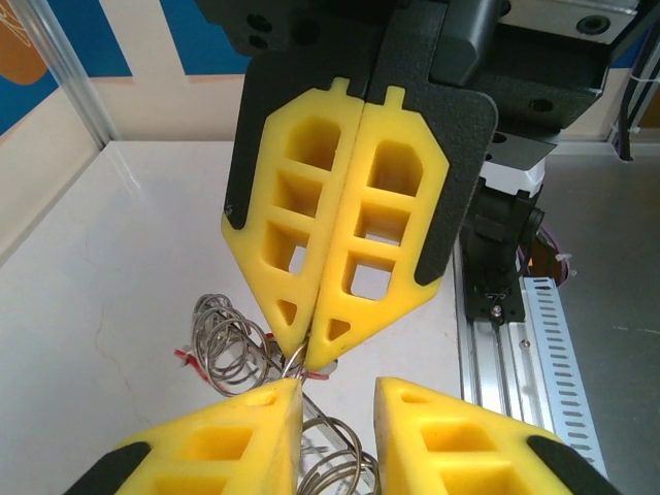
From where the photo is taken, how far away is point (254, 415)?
74 millimetres

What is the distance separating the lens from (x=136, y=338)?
53.4cm

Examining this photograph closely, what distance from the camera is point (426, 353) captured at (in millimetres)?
484

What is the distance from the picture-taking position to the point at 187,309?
0.560 m

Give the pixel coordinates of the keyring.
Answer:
(222,345)

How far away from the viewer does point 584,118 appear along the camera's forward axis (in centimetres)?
70.9

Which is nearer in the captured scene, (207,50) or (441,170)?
(441,170)

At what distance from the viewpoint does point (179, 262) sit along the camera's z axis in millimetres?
619

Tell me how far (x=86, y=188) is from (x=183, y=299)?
1.236 ft

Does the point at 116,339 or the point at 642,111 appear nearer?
the point at 116,339

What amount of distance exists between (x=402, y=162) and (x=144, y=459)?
7.3 cm

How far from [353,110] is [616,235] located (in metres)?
0.638

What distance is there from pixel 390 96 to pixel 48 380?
0.592 meters

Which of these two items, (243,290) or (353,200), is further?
(243,290)

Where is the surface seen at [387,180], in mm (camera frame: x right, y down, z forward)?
(13, -16, 96)

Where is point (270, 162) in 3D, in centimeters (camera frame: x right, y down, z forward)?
(-1.3, -1.9, 9.0)

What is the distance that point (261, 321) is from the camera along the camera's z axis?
0.536m

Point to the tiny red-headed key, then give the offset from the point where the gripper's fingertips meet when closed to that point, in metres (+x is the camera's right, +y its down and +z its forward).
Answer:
(184, 357), offset (-0.186, 0.104, 0.416)

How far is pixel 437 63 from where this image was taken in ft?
0.259
